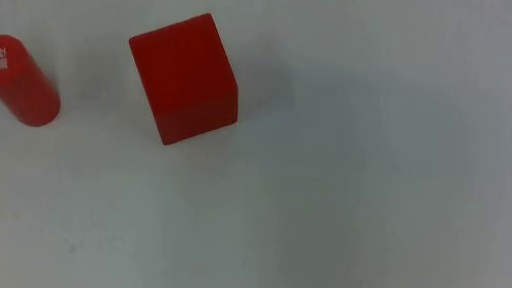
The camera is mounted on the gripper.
Dragging the mouse pointer from the cube at <183, 79> to the cylinder at <15, 80> in this image, which way would it move, left or right? -> left
If you widened the canvas to add room next to the cylinder at <15, 80> on the side away from the cube at <183, 79>, which edge would you extend, left or right? -> left
